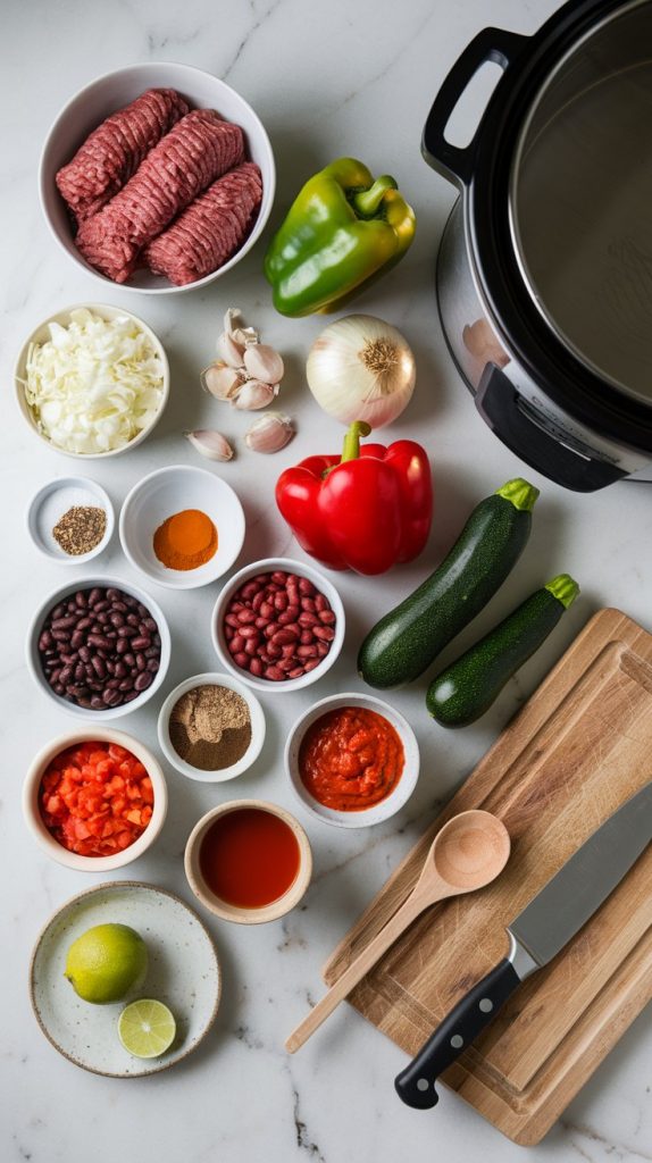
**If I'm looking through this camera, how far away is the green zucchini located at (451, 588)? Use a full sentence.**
The distance from the camera to the green zucchini located at (451, 588) comes out to 1.032 m.

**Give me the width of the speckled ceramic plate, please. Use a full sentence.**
The span of the speckled ceramic plate from edge to edge is 0.140 m.

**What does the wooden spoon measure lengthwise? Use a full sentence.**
In the real world, the longest dimension of the wooden spoon is about 0.225 m.

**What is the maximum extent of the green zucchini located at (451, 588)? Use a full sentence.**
Physically, the green zucchini located at (451, 588) is about 0.185 m in length.

